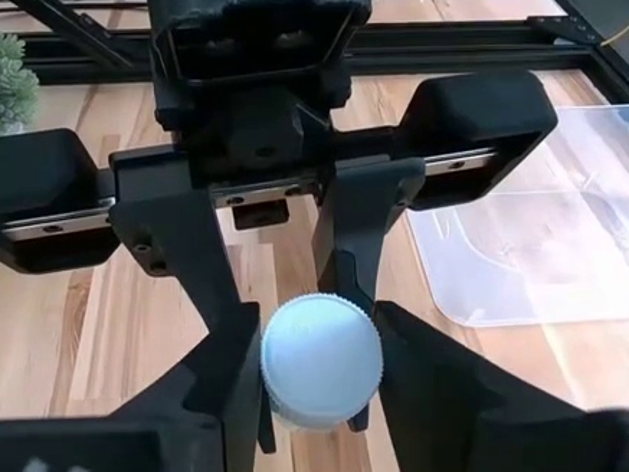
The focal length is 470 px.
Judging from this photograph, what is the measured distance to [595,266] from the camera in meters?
0.357

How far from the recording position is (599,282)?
348mm

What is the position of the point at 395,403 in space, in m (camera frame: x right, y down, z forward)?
(0.015, 0.031, 0.087)

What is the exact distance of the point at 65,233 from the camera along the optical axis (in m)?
0.146

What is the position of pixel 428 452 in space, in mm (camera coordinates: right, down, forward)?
(18, 34, 74)

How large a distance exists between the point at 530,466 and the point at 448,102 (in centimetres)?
11.8

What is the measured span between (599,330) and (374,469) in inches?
7.20

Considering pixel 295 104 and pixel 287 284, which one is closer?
pixel 295 104

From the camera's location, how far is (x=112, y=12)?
0.534 metres

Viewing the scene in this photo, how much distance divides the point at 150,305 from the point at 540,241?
0.294 m

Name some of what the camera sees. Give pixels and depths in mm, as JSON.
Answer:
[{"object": "white cap", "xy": [323, 360], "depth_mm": 90}]

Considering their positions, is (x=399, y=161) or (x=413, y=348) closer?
(x=413, y=348)

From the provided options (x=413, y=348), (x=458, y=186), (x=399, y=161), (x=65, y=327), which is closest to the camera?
(x=413, y=348)

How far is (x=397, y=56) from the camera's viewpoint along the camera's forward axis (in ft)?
1.631

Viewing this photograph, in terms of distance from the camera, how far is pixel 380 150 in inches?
5.86

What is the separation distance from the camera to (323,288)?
14.8 cm

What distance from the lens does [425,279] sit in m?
0.338

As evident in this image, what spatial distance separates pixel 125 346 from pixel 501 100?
0.829ft
